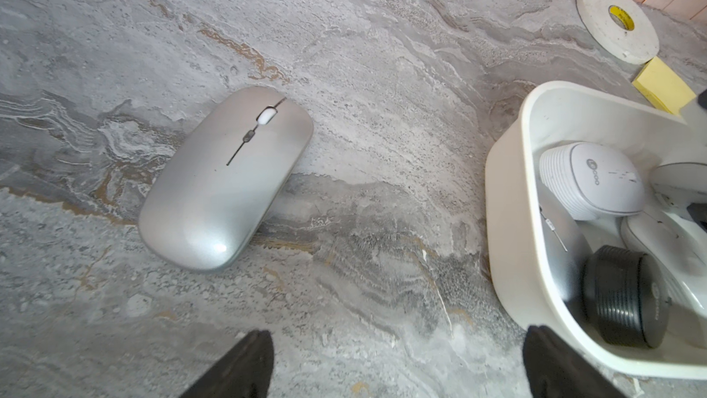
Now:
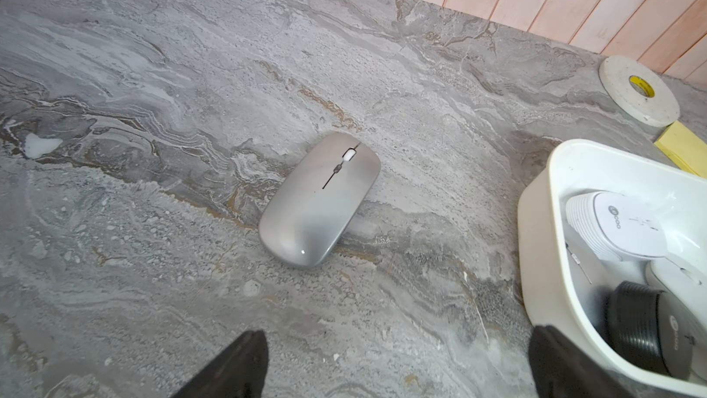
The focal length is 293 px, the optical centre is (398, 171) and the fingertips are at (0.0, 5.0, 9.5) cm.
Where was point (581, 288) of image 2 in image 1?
[555, 258]
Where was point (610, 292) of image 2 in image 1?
[586, 258]
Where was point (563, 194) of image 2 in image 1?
[536, 148]
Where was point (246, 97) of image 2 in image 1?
[118, 41]
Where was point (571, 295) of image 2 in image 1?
[544, 271]
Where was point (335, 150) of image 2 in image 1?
[248, 110]
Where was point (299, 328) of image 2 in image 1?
[210, 349]
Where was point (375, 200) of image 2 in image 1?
[310, 172]
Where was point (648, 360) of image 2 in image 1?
[627, 333]
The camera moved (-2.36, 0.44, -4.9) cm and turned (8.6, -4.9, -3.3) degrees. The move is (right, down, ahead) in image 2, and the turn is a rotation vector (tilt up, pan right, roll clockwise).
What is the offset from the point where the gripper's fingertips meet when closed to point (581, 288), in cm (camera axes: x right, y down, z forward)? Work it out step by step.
In image 1: (555, 258)
Lens distortion: small
Corrected for the turn = (555, 258) rotated by (-8.6, 4.9, 3.3) degrees = (593, 326)
Parallax in y = 326 - 288 = 38 px
Pixels from centre = 326 - 171 = 155 px
Depth = (focal length · move down - pixels from centre · move ahead) / parallax = (293 · 0.44 - 155 · (-4.9)) / 38 = (128.92 - (-759.5)) / 38 = 888.42 / 38 = 23.4 cm
Right of the camera ≈ 14.6 cm
Down from the camera ≈ 8.8 cm
From the fingertips = (right, down, depth) - fingertips = (14.6, 8.8, 23.4) - (0.0, 5.0, 9.5) = (14.6, 3.8, 13.9) cm
If I closed now, would that point be between the fingertips? no
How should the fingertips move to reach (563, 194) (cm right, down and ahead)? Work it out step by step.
In image 1: (536, 148)
Lens distortion: small
Corrected for the turn = (536, 148) rotated by (-8.6, 4.9, 3.3) degrees = (568, 201)
Parallax in y = 201 - 194 = 7 px, too small to triangulate
Depth ≈ 28.4 cm
Right of the camera = (x - centre x) · depth / focal length = (563 - 398) · 28.4 / 293 = 16.0 cm
Down from the camera = (y - centre y) · depth / focal length = (194 - 171) · 28.4 / 293 = 2.2 cm
From the fingertips = (right, down, depth) - fingertips = (16.0, 2.2, 28.4) - (0.0, 5.0, 9.5) = (16.0, -2.8, 18.9) cm
If I closed now, would that point be between the fingertips? no
